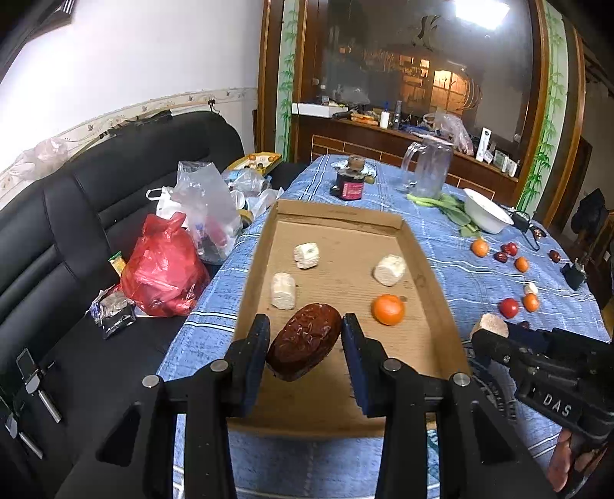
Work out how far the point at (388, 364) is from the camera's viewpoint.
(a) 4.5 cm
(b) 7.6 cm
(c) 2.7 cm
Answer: (b)
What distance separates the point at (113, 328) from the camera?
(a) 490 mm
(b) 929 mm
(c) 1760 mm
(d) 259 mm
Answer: (a)
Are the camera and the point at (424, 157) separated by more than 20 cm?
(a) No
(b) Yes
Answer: (b)
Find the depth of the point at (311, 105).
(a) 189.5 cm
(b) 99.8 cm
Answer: (b)
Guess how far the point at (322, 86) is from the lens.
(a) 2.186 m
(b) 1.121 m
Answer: (b)
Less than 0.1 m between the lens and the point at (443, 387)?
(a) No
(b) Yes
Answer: (b)
